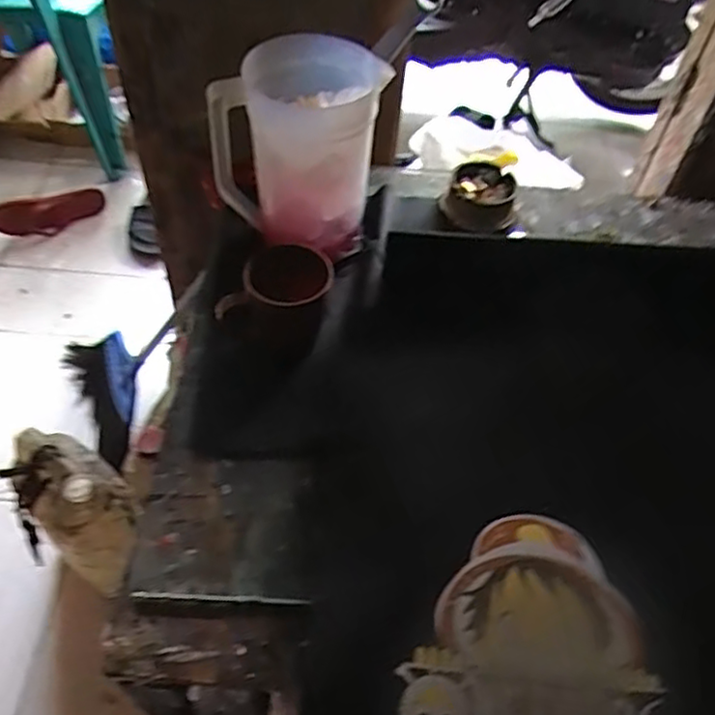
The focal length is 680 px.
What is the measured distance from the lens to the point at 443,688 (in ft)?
1.620

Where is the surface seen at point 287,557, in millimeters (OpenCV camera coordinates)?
(-60, 170, 578)

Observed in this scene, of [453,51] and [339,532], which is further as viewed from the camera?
[453,51]

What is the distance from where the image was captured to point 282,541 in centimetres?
58.7

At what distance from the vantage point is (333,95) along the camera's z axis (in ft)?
2.344

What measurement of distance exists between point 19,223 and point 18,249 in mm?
66

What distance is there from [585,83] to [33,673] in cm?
197.0

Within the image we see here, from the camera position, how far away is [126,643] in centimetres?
53.3

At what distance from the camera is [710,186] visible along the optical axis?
3.180ft

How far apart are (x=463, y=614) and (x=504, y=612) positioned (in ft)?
0.111

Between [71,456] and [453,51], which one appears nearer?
[71,456]

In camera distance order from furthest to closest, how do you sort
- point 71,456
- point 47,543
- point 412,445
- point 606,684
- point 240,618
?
point 47,543, point 71,456, point 412,445, point 240,618, point 606,684

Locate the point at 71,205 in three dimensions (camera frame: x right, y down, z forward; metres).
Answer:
(-0.711, -0.378, 1.679)

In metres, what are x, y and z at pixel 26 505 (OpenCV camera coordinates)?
(-0.482, 0.216, 0.985)

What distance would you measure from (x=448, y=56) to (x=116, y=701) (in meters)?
1.753

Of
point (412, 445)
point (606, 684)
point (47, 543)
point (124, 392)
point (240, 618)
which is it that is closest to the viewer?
point (606, 684)

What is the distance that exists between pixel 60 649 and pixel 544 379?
0.886m

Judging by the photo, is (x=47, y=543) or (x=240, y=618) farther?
(x=47, y=543)

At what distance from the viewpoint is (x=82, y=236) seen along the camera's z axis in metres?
1.745

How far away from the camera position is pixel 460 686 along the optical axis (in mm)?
498

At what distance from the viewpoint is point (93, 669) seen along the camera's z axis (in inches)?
42.21

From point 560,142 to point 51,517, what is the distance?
160.8 centimetres

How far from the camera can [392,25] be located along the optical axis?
2.589 ft
